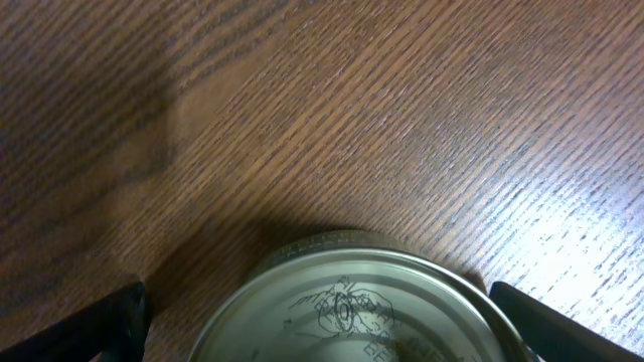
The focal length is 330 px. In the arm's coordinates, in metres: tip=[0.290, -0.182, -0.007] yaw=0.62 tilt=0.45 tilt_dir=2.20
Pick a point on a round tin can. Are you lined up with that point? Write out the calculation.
Round tin can: at (343, 300)
Going straight down, the gripper lands at: (318, 300)
Gap right in the image: about 0.005 m
Gap up in the image: about 0.010 m
Image right, in the arm's axes = (cos(yaw), sin(yaw)) = (cos(0.62), sin(0.62)) = (0.814, 0.581)
Image up, in the arm's axes = (-sin(yaw), cos(yaw)) = (-0.581, 0.814)
Move = gap right * image right + gap up * image up = 0.005 * (0.814, 0.581) + 0.010 * (-0.581, 0.814) = (-0.002, 0.011) m
Target = tip + move = (0.290, -0.182) + (-0.002, 0.011) = (0.288, -0.171) m
Distance to move = sqrt((-0.002)^2 + 0.011^2) = 0.011 m
Lined up (within 0.02 m)? 0.011 < 0.02, so yes
